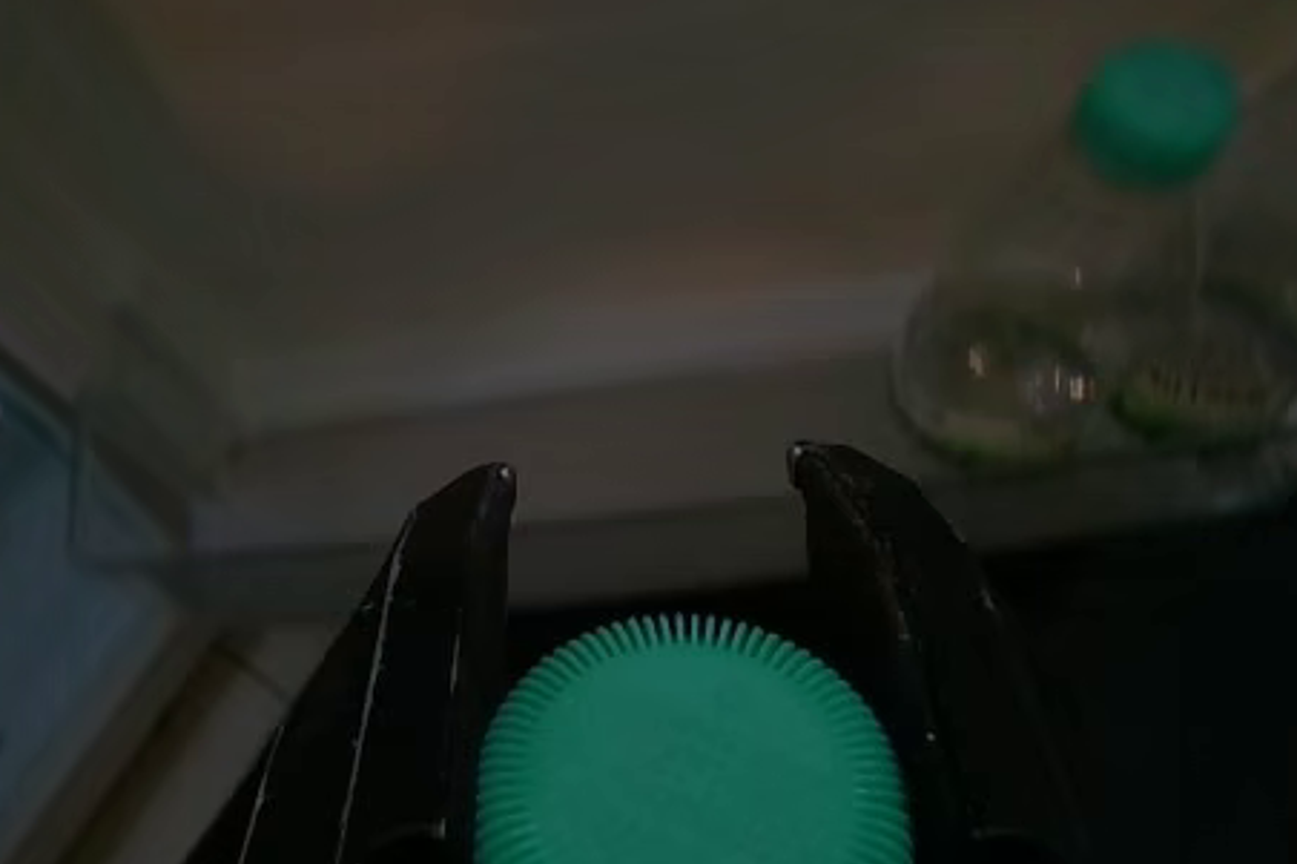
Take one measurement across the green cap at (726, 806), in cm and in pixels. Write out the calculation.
Real span ≈ 2.7 cm
Opposite edges: (477, 806), (911, 806)
Span in pixels = 911 - 477 = 434 px
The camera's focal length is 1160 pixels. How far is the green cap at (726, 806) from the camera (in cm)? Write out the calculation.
Distance = focal length * real span / span in pixels = 1160 * 2.7 / 434 = 7.2 cm
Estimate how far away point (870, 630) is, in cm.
8.3
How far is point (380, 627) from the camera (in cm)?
8.1
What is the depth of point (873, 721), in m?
0.083
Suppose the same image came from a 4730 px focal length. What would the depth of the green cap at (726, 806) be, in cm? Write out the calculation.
Distance = focal length * real span / span in pixels = 4730 * 2.7 / 434 = 29.4 cm
